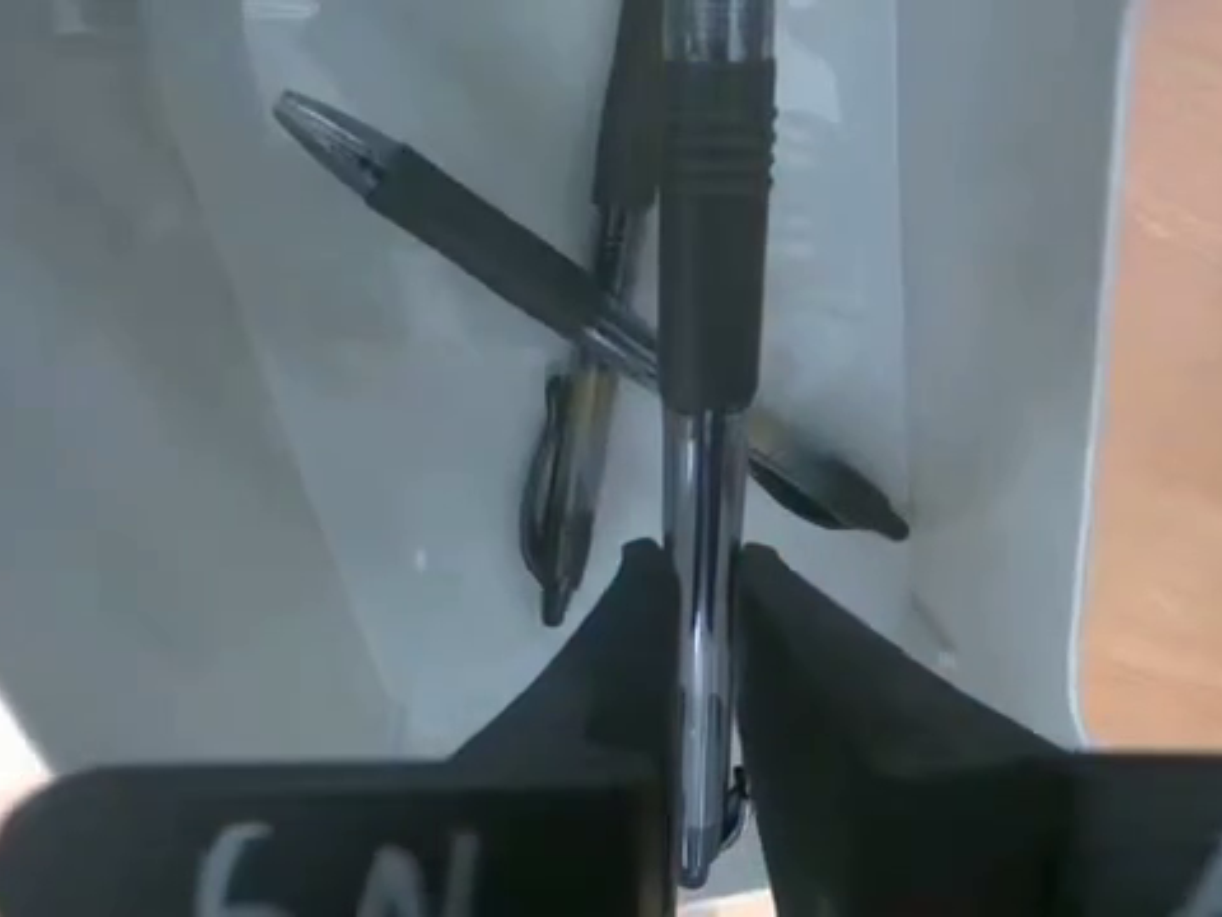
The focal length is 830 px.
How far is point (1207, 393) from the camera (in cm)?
18.2
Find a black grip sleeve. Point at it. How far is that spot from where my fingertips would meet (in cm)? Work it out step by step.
Where the fingertips would meet: at (705, 598), depth: about 10.9 cm
Black grip sleeve: at (719, 92), depth: about 8.0 cm
Forward = object depth - fingertip depth = 8.0 - 10.9 = -2.9 cm
Right of the fingertips: about -0.1 cm
Down from the fingertips: about -5.4 cm
Straight-line distance = sqrt(forward^2 + right^2 + down^2) = sqrt((-2.9)^2 + (-0.1)^2 + (-5.4)^2) = 6.1 cm
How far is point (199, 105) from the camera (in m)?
0.140
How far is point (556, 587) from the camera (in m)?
0.182
